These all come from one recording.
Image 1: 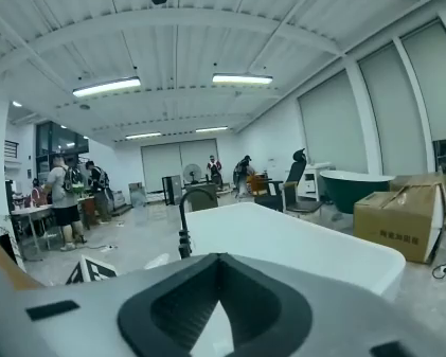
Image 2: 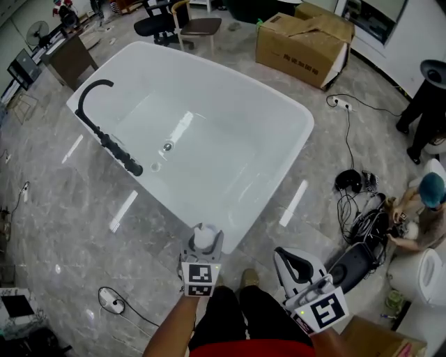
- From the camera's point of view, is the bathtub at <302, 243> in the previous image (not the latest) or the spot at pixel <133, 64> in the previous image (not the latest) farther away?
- the spot at pixel <133, 64> in the previous image (not the latest)
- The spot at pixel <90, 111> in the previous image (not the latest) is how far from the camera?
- 10.0 feet
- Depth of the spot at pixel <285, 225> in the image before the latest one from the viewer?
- 3.0 feet
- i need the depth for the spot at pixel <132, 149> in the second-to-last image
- 17.4 feet
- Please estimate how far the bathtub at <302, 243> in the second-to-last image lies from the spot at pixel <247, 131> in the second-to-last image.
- 18.5 feet
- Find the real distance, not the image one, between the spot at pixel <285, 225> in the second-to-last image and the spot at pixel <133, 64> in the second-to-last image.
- 10.0 feet
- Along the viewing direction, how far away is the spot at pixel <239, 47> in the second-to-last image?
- 7.1 feet
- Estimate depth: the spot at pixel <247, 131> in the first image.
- 19.3 feet
